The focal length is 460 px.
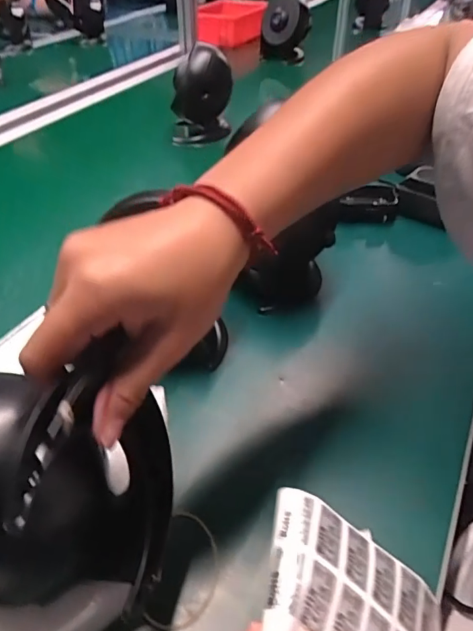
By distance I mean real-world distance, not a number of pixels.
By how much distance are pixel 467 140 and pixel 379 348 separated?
217mm

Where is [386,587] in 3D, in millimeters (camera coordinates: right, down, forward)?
(77, 140, 236)

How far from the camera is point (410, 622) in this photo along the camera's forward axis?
23.5 centimetres

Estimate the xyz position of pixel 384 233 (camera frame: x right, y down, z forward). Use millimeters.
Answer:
(174, -94, 574)

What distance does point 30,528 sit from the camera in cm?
20.9

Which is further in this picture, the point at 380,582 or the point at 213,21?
the point at 213,21

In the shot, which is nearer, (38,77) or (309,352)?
(309,352)

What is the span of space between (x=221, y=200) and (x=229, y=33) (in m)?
1.263

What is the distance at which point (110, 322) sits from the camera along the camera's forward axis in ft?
0.627

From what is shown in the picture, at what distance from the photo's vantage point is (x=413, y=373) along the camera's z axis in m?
0.427

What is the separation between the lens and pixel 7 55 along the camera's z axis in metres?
1.341

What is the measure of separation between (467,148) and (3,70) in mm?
1521

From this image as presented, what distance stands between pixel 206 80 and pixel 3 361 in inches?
22.29

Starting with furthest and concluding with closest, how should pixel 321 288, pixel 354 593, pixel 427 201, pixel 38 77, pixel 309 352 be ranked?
1. pixel 38 77
2. pixel 427 201
3. pixel 321 288
4. pixel 309 352
5. pixel 354 593

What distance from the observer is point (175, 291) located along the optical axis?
0.649ft

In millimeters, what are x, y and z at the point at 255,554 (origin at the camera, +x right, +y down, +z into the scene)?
(13, 159, 299)

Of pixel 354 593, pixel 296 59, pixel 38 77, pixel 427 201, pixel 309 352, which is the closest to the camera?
pixel 354 593

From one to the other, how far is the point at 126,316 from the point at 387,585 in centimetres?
19.2

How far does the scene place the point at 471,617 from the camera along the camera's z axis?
1.034ft

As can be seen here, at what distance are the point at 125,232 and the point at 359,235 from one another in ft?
1.378

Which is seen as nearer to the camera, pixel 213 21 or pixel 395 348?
pixel 395 348

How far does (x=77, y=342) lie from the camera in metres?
0.188

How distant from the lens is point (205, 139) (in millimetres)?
795
